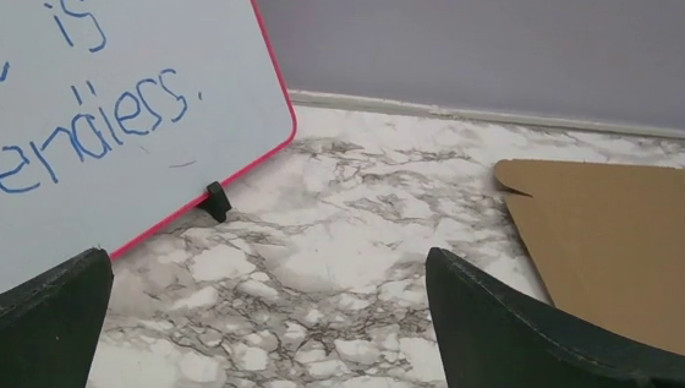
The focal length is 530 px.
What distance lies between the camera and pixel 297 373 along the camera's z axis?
17.04 inches

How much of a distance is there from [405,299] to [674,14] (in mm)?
532

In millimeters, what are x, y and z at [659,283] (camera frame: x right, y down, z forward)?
(348, 99, 615)

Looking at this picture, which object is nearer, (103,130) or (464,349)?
(464,349)

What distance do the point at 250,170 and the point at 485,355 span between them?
1.607 ft

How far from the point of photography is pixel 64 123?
0.399 m

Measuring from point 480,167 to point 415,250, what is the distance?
18.3 cm

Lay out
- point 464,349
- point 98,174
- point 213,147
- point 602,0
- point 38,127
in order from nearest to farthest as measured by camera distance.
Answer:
point 464,349
point 38,127
point 98,174
point 213,147
point 602,0

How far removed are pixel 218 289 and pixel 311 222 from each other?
0.415ft

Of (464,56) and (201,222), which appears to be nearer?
(201,222)

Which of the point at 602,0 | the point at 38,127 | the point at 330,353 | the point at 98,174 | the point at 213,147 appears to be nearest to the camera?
the point at 38,127

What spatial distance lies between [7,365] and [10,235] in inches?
13.34

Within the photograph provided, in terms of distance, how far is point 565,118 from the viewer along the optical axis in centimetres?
80.9

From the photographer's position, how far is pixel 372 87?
727 millimetres

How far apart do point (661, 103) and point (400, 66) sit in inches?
16.55

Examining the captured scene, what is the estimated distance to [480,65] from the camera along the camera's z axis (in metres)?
0.727

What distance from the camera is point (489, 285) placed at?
0.116 meters

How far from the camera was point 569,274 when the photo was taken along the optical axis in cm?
59.0

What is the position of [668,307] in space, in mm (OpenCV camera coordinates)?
(343, 121, 592)

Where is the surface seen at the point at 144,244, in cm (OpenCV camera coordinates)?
(-18.5, 4.7, 47.9)

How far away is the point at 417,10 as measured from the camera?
65.0 cm

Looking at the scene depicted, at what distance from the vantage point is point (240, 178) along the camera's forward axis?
0.567m

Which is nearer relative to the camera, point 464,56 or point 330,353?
point 330,353
